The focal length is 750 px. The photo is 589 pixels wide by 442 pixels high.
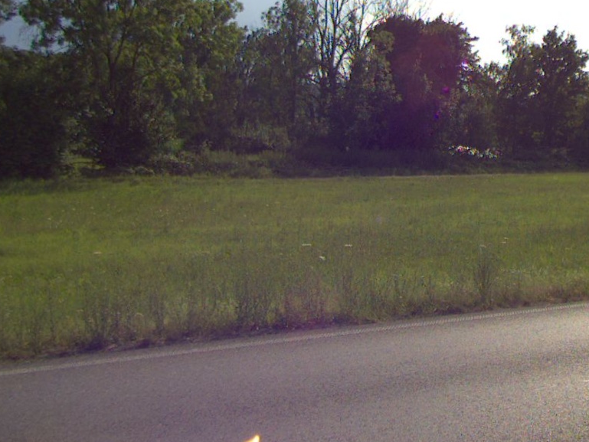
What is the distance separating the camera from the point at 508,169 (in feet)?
160

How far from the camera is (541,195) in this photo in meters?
31.0

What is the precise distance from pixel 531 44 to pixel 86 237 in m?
60.4

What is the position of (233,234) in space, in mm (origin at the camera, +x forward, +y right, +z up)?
(17512, -1332, -272)

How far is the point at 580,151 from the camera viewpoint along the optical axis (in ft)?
213

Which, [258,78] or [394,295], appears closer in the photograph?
[394,295]

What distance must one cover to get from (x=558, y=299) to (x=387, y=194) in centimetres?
2255

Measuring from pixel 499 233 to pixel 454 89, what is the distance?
134ft

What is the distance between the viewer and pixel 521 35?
220 feet

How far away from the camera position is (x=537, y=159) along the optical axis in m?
59.5

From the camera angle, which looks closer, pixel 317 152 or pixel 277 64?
pixel 317 152

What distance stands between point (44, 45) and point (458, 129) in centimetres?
3056

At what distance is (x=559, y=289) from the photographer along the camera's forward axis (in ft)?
29.7

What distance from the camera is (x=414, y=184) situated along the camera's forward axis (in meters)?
36.0

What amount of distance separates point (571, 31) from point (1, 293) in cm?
7028

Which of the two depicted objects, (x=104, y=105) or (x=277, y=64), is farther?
(x=277, y=64)

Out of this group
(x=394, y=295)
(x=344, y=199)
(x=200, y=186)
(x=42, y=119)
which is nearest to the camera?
(x=394, y=295)

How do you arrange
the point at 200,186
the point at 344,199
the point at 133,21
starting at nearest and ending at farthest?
the point at 344,199
the point at 200,186
the point at 133,21

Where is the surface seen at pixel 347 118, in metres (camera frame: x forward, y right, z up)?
(50.06, 3.57, 6.59)

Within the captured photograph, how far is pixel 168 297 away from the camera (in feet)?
30.2

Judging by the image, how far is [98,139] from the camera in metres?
39.6

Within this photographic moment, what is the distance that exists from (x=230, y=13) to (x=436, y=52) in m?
23.4

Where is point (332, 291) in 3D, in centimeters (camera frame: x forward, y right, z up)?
(995, 52, -88)
